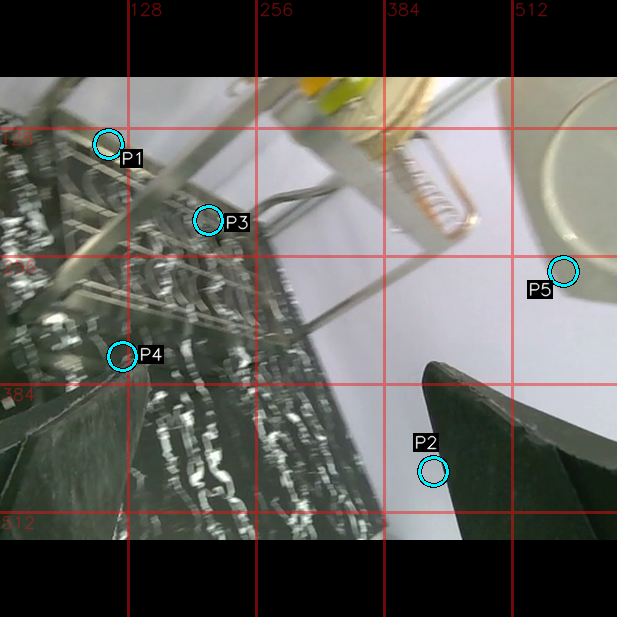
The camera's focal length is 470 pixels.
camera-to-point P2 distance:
0.88 m
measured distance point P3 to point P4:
0.36 m
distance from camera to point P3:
0.85 m
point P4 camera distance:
0.57 m
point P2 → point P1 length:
0.78 m
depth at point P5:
0.43 m
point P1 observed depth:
0.65 m
